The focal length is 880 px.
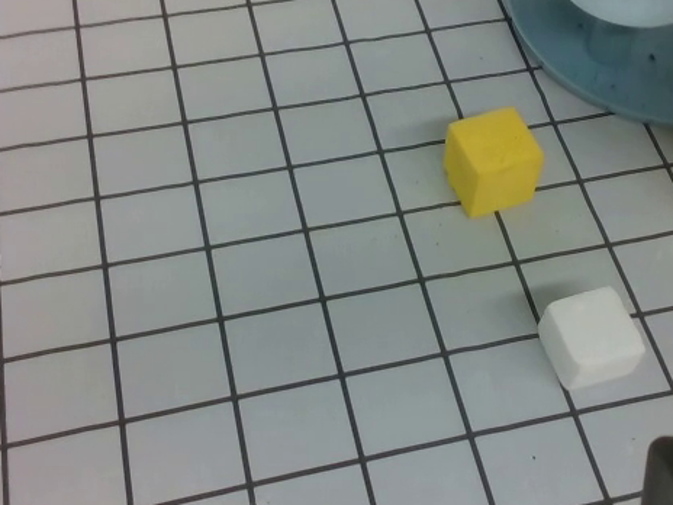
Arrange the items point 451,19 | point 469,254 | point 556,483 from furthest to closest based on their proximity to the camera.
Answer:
1. point 451,19
2. point 469,254
3. point 556,483

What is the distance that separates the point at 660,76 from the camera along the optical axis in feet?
1.72

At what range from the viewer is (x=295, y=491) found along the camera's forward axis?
391 mm

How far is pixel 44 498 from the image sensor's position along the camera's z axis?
0.39 meters

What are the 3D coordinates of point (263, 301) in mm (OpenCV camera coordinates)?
(-37, 25, 446)

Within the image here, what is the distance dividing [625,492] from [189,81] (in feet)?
1.09

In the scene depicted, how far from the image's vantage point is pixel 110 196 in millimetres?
481

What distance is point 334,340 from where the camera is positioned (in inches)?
17.09

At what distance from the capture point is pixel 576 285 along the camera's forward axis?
17.88 inches

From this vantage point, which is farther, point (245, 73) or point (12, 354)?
point (245, 73)

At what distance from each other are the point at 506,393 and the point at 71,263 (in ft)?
0.75

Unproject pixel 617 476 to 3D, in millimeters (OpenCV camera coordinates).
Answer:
(128, 102, 395)

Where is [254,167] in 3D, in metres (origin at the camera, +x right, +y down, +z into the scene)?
(-0.045, -0.047, 0.495)

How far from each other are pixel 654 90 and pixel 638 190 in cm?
7.0

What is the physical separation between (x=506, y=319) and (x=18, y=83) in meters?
0.31

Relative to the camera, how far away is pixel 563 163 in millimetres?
501

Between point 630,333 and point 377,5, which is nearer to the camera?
point 630,333

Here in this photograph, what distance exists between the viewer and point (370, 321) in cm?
44.1

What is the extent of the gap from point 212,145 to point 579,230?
209mm

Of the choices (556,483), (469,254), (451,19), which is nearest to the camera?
(556,483)

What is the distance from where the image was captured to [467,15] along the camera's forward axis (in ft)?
1.86

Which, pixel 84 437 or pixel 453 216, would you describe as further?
pixel 453 216

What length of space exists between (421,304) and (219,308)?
0.10 m
